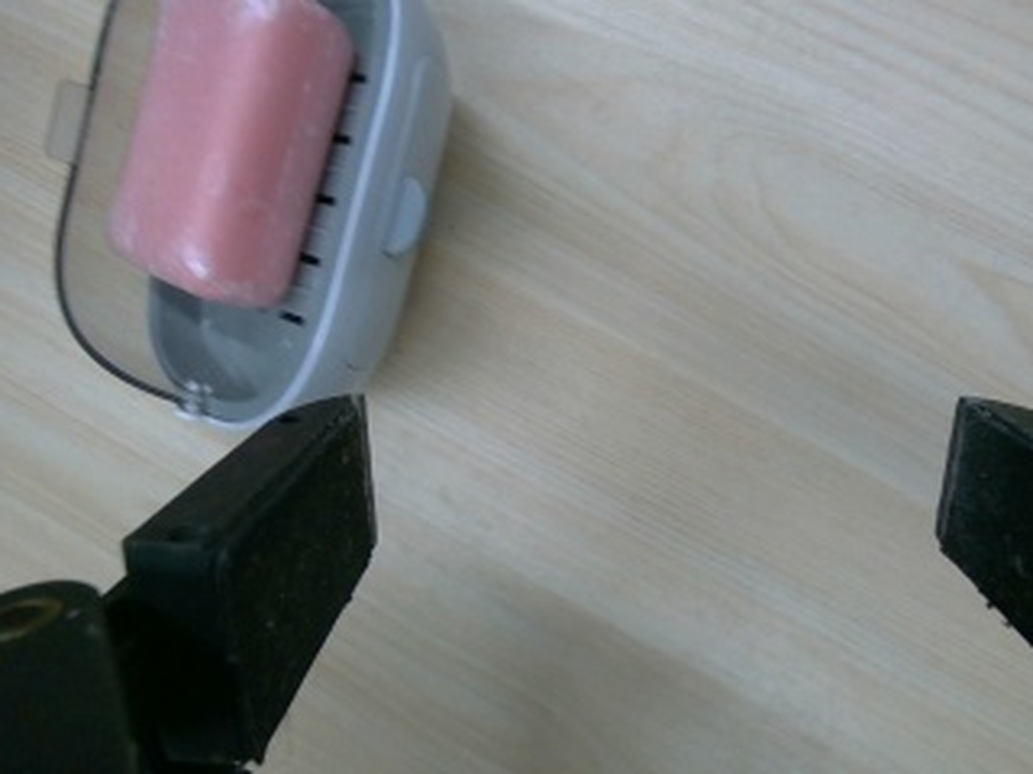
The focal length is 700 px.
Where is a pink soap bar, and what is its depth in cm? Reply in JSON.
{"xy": [253, 56], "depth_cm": 16.3}
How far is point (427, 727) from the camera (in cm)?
23.5
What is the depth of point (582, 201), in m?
0.22
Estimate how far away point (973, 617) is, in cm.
21.6
